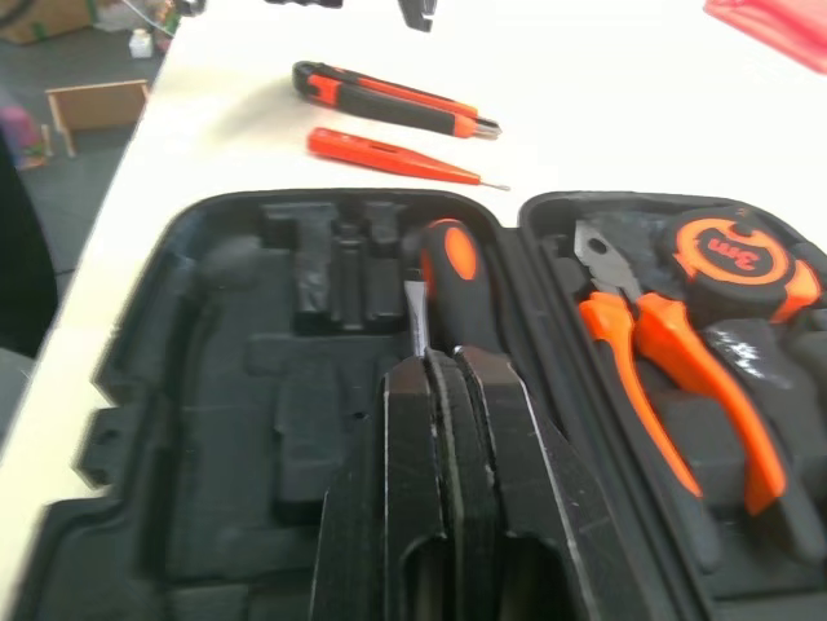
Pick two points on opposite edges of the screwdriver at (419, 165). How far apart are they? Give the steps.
Real size: about 12.5 cm
Edge pixels: (308, 138), (509, 188)
Apparent size = sqrt((509 - 308)^2 + (188 - 138)^2) = 207 px
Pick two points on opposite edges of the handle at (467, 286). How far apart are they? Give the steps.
Real size: about 2.3 cm
Edge pixels: (432, 295), (488, 281)
Apparent size = sqrt((488 - 432)^2 + (295 - 281)^2) = 58 px
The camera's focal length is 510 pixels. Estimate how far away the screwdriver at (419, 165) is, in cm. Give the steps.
Depth = focal length * real size / apparent size = 510 * 12.5 / 207 = 30.8 cm
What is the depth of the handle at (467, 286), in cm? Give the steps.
Depth = focal length * real size / apparent size = 510 * 2.3 / 58 = 20.2 cm
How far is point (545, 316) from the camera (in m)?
0.193
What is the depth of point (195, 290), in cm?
20.3
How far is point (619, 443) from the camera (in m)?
0.157
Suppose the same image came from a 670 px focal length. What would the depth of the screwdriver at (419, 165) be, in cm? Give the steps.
Depth = focal length * real size / apparent size = 670 * 12.5 / 207 = 40.5 cm
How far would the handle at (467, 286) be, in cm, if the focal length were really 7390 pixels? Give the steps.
Depth = focal length * real size / apparent size = 7390 * 2.3 / 58 = 293.1 cm
